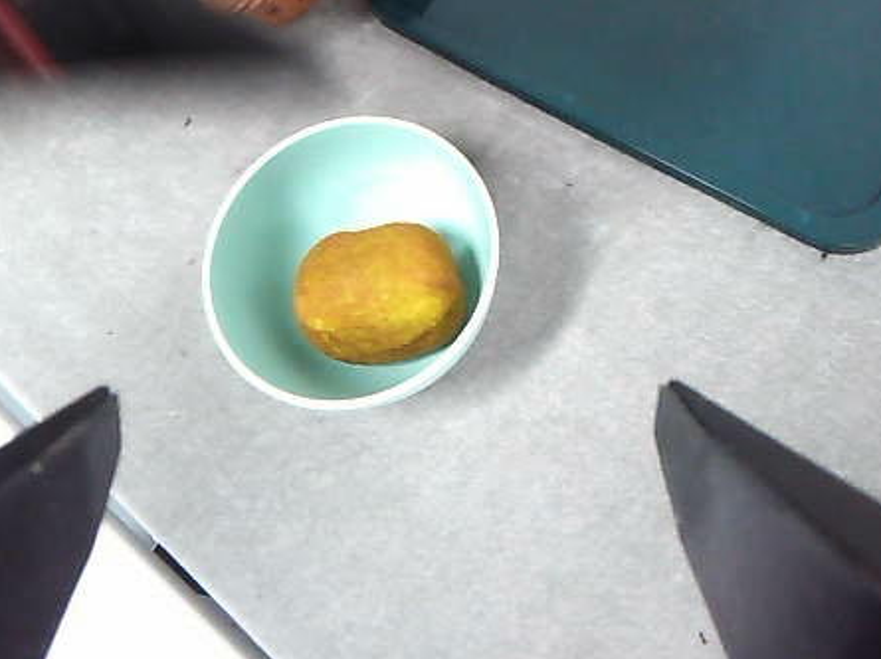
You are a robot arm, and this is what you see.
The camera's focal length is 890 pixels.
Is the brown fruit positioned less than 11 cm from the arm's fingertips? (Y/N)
N

